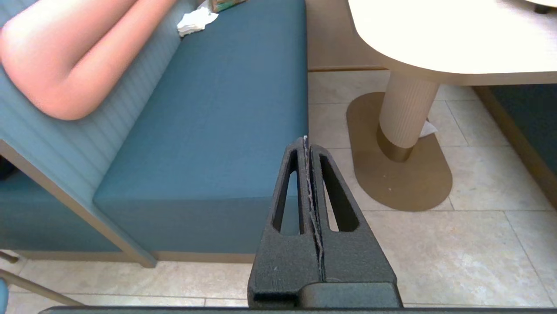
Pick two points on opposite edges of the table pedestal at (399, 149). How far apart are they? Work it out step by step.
True span ≈ 48.1 cm
Opposite edges: (389, 80), (408, 210)
Span in pixels = √((408 - 389)² + (210 - 80)²) = 131 px
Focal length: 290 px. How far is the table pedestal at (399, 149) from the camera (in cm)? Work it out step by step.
Distance from the camera = focal length × true span / span in pixels = 290 × 48.1 / 131 = 106.5 cm
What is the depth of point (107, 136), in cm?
70.2
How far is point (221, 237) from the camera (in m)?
0.774
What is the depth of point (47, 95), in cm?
51.3
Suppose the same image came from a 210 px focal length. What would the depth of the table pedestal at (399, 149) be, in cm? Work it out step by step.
Distance from the camera = focal length × true span / span in pixels = 210 × 48.1 / 131 = 77.1 cm
